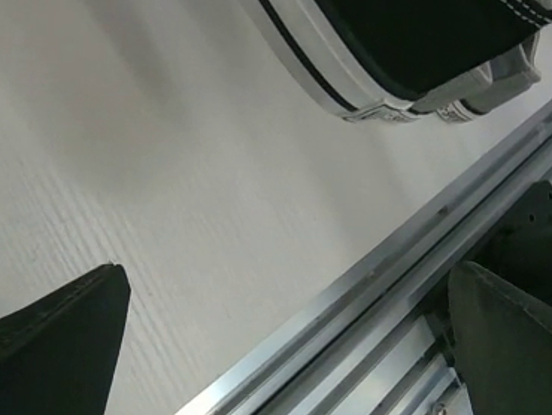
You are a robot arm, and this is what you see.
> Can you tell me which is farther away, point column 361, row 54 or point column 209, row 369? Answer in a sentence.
Of point column 361, row 54 and point column 209, row 369, the one sitting further away is point column 209, row 369.
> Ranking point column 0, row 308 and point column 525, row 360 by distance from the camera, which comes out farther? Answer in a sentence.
Depth comparison of point column 0, row 308 and point column 525, row 360: the farther is point column 0, row 308.
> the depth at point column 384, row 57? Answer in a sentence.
Point column 384, row 57 appears at a camera distance of 18.8 cm.
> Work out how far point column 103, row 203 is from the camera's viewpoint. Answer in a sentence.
The z-distance from the camera to point column 103, row 203 is 27.2 cm.
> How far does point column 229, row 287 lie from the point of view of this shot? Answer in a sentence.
The range from the camera to point column 229, row 287 is 30.7 cm.
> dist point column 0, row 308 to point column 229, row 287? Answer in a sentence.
As the crow flies, point column 0, row 308 to point column 229, row 287 is 11.1 cm.
